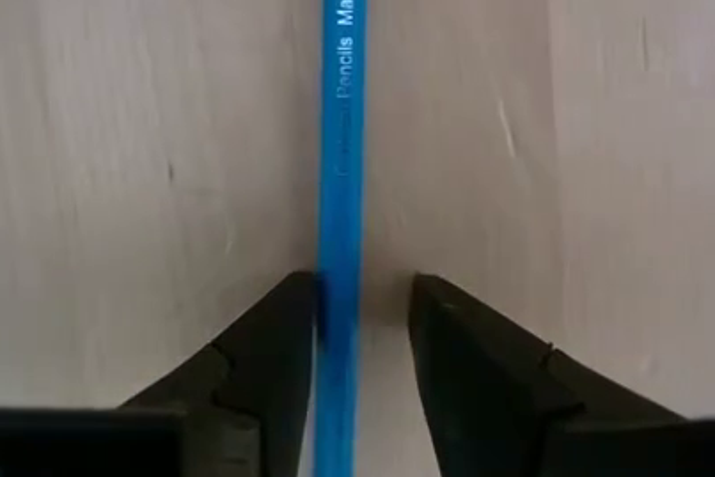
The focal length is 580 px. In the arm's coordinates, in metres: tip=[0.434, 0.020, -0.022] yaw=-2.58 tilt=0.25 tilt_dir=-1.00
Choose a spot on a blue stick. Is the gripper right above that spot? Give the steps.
Blue stick: pixel (336, 451)
Going straight down, the gripper lands at: (365, 297)
Error right in the image ≈ -0.006 m
Error up in the image ≈ -0.021 m
Image right, in the arm's axes = (cos(yaw), sin(yaw)) = (cos(-2.58), sin(-2.58)) = (-0.846, -0.533)
Image up, in the arm's axes = (-sin(yaw), cos(yaw)) = (0.533, -0.846)
Move = error right × image right + error up × image up = -0.006 × (-0.846, -0.533) + (-0.021) × (0.533, -0.846) = (-0.006, 0.021) m
Target = tip + move = (0.434, 0.020) + (-0.006, 0.021) = (0.428, 0.041) m
Length of the move = √((-0.006)² + 0.021²) = 0.022 m
Lined up (within 0.02 m)? 0.022 ≥ 0.02, so no
